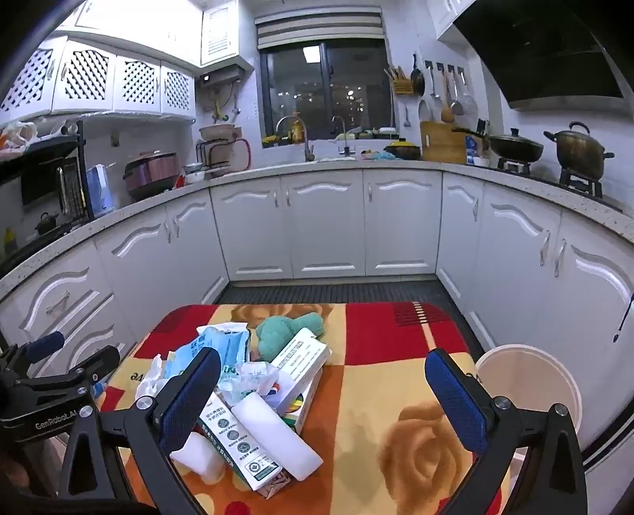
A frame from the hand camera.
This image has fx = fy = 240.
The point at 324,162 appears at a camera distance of 1195mm.
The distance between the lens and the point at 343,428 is 237mm.
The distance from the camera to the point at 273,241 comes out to 1465mm.
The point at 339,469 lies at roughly 192mm from the camera.
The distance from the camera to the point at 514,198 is 587mm.
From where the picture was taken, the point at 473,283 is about 961mm away.
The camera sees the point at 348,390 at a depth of 285mm.
